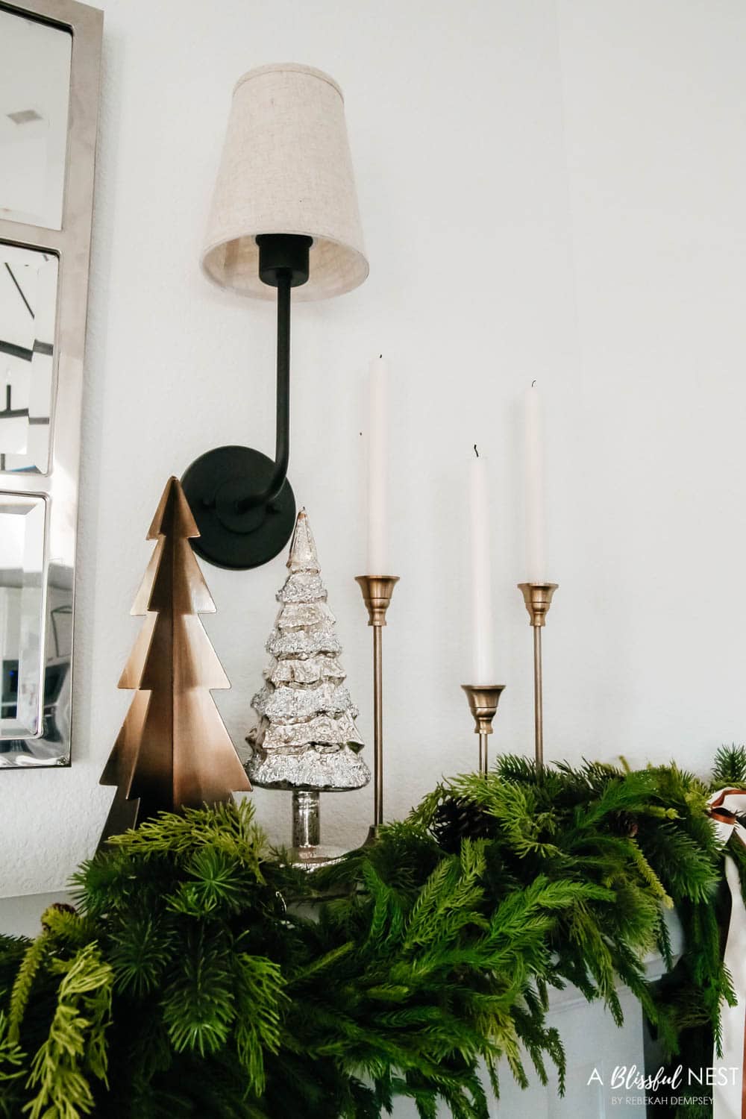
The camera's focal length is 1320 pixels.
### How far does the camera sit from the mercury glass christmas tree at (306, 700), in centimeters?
120.9 centimeters.

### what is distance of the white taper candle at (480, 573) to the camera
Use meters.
1.366 meters.

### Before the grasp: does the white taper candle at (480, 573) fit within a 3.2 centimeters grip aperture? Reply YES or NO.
YES.

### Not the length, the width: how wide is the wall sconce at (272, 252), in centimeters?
14.8 centimeters.

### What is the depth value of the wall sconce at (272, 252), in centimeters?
129.6 centimeters.

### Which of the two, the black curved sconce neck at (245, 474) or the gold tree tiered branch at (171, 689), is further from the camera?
The black curved sconce neck.

